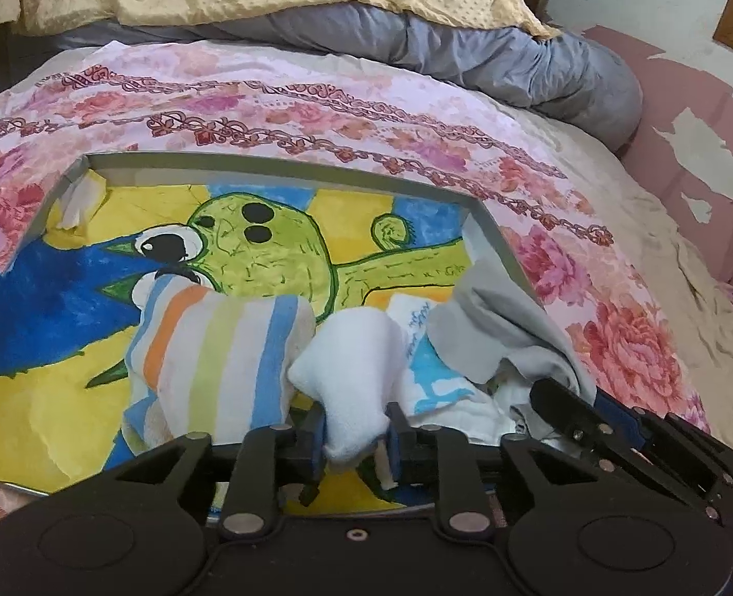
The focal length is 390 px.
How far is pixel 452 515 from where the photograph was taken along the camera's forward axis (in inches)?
2.30

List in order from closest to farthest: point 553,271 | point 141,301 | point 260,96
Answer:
point 141,301
point 553,271
point 260,96

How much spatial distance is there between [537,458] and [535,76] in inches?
39.71

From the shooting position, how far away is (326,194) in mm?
311

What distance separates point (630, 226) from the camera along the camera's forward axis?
1.732 feet

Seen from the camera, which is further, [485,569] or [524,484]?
[524,484]

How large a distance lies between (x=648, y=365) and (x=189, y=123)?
527 mm

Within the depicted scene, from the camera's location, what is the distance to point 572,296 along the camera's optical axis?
0.332 meters

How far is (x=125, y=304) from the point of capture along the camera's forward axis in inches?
8.06

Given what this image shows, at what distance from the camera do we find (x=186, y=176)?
27.7 centimetres

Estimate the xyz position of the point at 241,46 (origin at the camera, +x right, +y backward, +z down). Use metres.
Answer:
(-0.243, -0.619, -0.504)

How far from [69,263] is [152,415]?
0.494 feet

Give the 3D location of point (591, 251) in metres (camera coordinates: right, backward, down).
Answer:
(0.273, -0.410, -0.059)

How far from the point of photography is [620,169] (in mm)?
787

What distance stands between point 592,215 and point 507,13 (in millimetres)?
600

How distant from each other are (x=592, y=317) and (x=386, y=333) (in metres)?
0.272

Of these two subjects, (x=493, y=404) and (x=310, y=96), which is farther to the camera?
(x=310, y=96)

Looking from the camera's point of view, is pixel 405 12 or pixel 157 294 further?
pixel 405 12

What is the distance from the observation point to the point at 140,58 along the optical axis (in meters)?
0.460

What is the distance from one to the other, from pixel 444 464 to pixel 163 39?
0.916m

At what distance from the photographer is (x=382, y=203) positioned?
32.4 cm

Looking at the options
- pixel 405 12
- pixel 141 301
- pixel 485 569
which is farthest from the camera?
pixel 405 12

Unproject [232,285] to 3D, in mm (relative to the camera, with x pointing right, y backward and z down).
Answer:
(-86, -238, -8)
